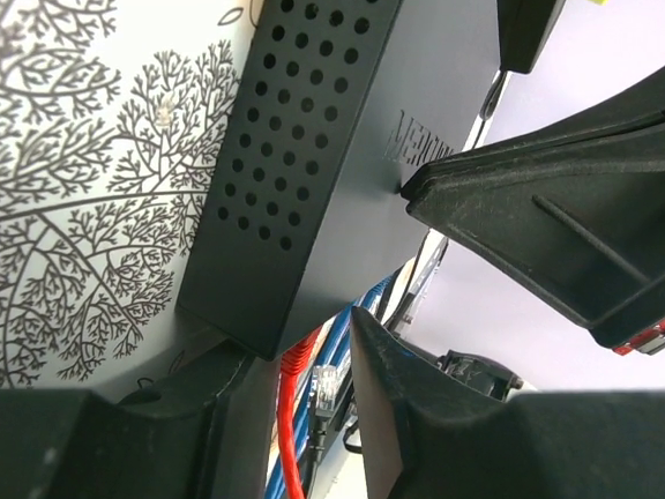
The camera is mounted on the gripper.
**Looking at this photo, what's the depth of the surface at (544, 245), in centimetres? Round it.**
14 centimeters

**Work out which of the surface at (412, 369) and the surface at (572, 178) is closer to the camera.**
the surface at (412, 369)

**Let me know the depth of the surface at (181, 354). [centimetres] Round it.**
11 centimeters

